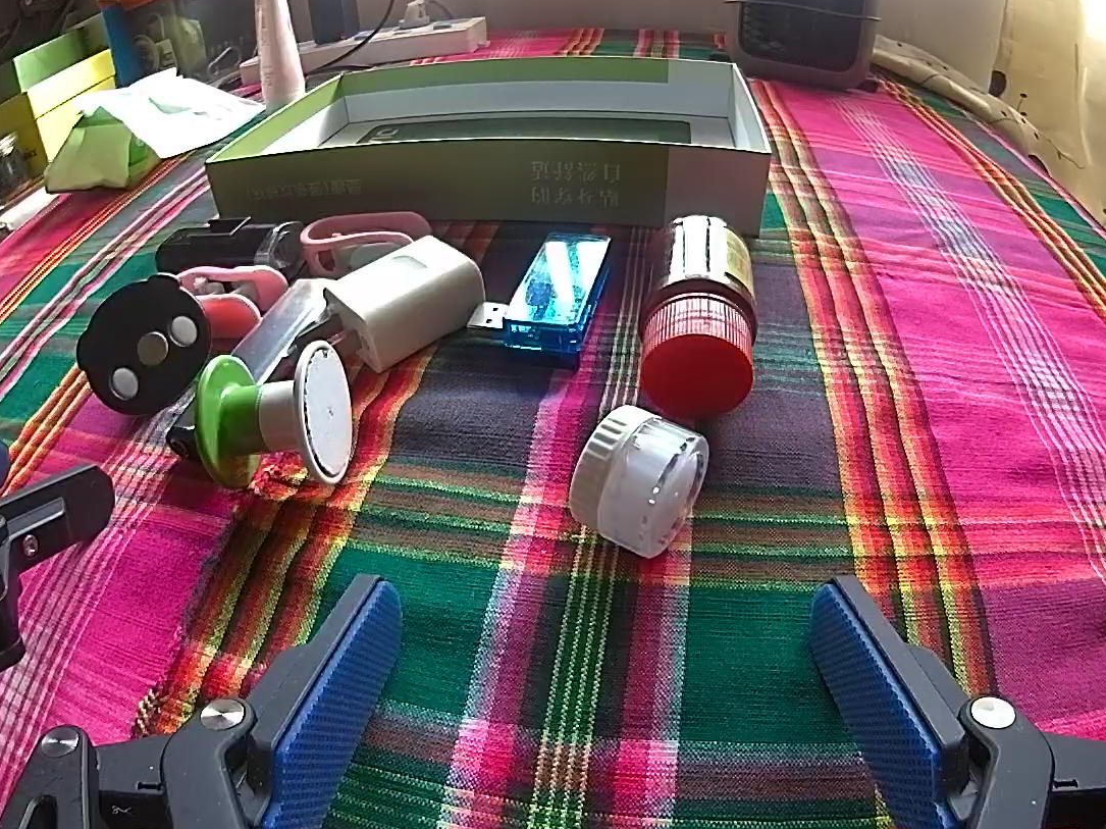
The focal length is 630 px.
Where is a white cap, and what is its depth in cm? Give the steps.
Position in the image: (641, 477)
Opposite edges: (609, 541), (664, 419)
Apparent size = sqrt((664 - 609)**2 + (541 - 419)**2) = 134 px
True size ~ 2.6 cm
Distance = focal length * true size / apparent size = 630 * 2.6 / 134 = 12.2 cm
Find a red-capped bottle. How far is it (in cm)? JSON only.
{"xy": [697, 324], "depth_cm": 14.2}
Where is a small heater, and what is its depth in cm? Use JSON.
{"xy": [804, 3], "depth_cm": 37.7}
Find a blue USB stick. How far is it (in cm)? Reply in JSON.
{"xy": [555, 299], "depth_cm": 17.5}
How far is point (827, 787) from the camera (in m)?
0.094
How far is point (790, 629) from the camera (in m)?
0.118
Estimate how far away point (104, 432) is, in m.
0.157
